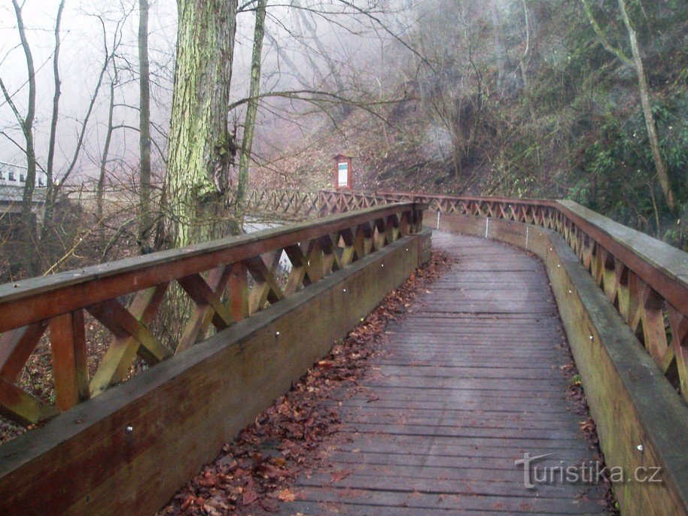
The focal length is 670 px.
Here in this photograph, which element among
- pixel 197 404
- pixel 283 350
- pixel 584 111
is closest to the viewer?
pixel 197 404

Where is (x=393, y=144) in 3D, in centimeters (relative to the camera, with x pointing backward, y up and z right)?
(-3531, 593, 258)

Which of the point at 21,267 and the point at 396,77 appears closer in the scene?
the point at 21,267

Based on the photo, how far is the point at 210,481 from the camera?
4009mm

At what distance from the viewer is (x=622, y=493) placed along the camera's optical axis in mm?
3564

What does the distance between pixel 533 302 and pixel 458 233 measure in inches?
522

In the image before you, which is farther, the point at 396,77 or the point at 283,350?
the point at 396,77

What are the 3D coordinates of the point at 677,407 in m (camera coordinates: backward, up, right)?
(-3.06, -0.68, 1.52)

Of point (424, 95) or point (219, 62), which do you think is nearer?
point (219, 62)

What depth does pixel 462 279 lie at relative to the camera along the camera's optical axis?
12185 millimetres

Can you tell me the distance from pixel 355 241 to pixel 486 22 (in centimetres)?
2856

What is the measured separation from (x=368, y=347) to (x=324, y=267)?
101 cm

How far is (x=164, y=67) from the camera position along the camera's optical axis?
14.1 m

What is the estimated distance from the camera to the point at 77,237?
871 cm

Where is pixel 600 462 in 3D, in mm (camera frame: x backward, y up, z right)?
(-4329, -1327, 1658)

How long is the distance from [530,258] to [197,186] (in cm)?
943

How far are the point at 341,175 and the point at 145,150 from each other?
497 inches

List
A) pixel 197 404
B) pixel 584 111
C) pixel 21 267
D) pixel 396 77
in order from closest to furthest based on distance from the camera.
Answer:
1. pixel 197 404
2. pixel 21 267
3. pixel 584 111
4. pixel 396 77

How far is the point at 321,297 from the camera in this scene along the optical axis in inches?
262

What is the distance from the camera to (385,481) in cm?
415

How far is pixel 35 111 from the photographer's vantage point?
16.0 meters

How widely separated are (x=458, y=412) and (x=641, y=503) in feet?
7.89

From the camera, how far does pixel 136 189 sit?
9747 millimetres
